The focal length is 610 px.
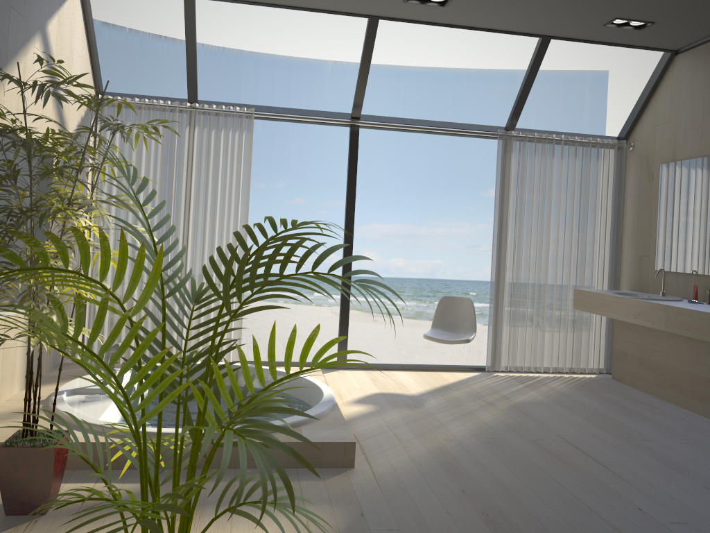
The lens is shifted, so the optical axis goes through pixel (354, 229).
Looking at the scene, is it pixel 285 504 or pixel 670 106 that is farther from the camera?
pixel 670 106

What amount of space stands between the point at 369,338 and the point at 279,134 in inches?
220

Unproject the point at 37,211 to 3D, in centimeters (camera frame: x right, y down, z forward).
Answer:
(-127, -7, 246)

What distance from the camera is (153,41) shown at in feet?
46.4

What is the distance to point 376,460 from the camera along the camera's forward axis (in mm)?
3085

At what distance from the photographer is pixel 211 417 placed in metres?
1.40

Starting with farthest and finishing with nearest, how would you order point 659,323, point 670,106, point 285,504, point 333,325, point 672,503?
point 333,325
point 670,106
point 659,323
point 672,503
point 285,504

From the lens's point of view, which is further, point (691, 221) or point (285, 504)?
point (691, 221)

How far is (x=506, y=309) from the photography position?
531 cm

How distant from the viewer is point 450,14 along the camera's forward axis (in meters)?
4.43

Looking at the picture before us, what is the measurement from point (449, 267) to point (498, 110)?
415 cm

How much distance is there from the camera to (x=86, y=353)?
3.98 ft

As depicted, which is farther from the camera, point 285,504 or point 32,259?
point 32,259

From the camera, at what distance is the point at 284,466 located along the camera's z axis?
2.91 metres

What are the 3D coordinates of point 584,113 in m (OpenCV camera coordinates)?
(5.66, -2.86, 15.15)

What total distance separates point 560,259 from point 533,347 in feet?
2.62

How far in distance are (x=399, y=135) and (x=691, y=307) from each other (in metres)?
12.0

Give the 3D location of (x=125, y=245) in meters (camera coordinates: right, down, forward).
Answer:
(-0.45, 0.03, 1.20)

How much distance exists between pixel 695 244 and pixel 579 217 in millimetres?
1045

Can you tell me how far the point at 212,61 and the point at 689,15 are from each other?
12301mm

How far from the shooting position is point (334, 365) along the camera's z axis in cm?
133

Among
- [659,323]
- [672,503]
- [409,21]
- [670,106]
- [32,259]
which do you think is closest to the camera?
[32,259]

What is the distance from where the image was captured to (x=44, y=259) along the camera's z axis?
3.77 feet
